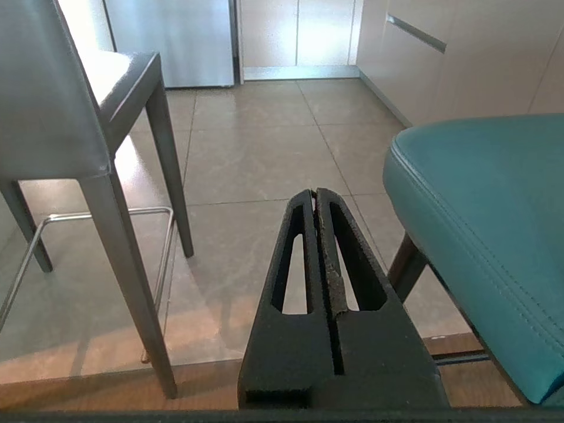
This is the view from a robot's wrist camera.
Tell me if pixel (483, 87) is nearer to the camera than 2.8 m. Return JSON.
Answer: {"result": true}
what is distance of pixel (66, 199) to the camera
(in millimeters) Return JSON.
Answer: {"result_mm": 1370}
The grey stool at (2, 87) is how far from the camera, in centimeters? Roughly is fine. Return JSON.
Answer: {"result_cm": 40}
